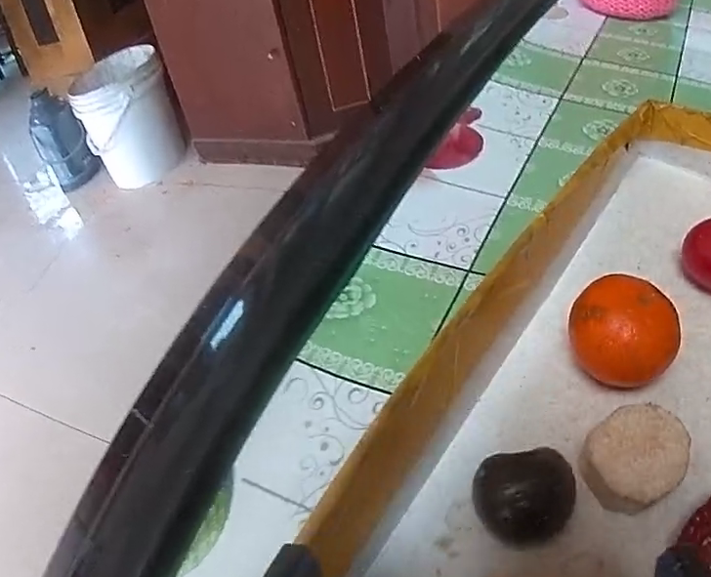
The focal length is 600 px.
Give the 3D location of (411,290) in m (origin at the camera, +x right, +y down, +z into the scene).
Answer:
(0.021, 0.001, 0.222)

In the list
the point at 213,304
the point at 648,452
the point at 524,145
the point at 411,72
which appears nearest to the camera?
the point at 648,452

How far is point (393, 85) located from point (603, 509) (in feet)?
0.903

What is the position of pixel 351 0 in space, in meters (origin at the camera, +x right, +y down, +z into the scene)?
(-0.042, -0.695, 1.335)

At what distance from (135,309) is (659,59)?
1.313 meters

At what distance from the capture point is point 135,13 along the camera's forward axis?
178.1 cm

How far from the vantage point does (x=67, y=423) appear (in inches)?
48.07

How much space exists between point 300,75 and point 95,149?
729 mm

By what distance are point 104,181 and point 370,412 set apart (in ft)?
6.459

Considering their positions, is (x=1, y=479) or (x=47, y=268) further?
(x=47, y=268)

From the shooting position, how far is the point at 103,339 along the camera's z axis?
137.1cm

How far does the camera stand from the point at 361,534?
142 mm

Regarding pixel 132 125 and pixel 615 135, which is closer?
pixel 615 135

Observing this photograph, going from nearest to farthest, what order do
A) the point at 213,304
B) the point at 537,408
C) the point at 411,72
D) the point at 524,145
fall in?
the point at 537,408 → the point at 213,304 → the point at 524,145 → the point at 411,72

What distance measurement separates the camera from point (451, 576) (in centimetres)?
14.5

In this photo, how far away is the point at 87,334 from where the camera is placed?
1397 millimetres

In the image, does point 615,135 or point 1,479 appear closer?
point 615,135

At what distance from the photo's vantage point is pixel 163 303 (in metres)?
1.393

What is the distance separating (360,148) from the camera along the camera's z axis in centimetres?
28.2

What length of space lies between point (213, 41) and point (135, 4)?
0.596m

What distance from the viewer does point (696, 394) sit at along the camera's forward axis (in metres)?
0.166

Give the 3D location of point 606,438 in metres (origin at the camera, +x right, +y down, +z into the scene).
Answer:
(0.067, 0.040, 0.148)

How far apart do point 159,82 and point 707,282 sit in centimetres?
172.0
